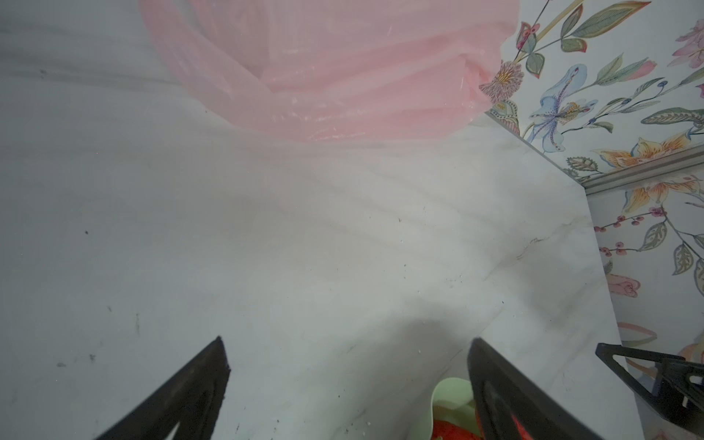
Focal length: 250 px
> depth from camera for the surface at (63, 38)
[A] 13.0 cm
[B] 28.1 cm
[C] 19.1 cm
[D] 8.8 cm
C
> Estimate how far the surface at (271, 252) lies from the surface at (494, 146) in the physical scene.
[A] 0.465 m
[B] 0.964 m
A
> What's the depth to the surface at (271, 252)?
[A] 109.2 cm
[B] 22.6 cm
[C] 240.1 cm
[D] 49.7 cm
B
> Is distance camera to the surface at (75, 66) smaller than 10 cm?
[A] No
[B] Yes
A
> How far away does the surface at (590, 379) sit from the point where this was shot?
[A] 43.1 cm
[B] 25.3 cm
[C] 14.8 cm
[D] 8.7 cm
A
